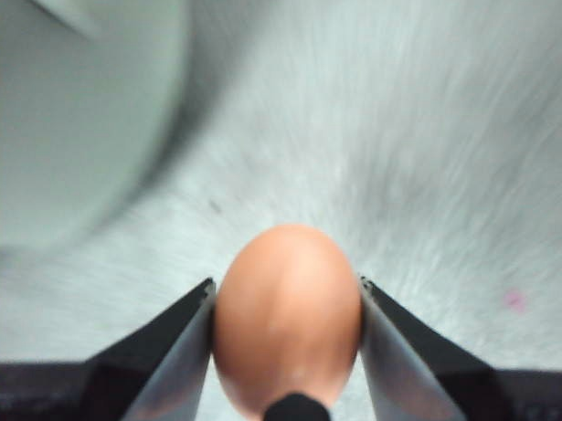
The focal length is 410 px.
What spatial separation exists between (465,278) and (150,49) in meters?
0.18

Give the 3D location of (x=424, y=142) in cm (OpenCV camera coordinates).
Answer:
(7.3, -3.5, 20.9)

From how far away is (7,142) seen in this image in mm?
130

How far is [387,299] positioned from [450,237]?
104 mm

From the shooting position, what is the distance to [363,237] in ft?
0.70

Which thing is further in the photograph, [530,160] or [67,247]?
[67,247]

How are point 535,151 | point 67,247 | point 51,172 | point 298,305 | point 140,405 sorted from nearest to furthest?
point 140,405 < point 298,305 < point 51,172 < point 535,151 < point 67,247

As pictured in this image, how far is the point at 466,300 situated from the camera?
0.667ft

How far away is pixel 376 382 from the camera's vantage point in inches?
4.25

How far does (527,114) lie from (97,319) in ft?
0.82

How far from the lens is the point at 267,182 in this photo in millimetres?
221

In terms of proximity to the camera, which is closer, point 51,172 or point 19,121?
point 19,121

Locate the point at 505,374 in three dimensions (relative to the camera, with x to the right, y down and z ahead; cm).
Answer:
(3.3, 2.4, 6.0)

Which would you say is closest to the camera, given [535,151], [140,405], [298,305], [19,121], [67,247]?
[140,405]

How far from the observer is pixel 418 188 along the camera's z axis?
8.22 inches

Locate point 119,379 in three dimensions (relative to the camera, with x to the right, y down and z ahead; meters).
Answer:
(-0.026, 0.027, 0.067)

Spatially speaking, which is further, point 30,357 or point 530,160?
point 30,357

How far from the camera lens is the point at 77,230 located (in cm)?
19.7

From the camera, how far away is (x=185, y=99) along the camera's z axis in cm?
22.9

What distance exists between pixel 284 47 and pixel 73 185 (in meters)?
0.13

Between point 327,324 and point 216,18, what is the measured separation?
0.19 metres

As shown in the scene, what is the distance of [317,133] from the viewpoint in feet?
0.71

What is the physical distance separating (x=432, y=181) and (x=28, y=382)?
192 mm
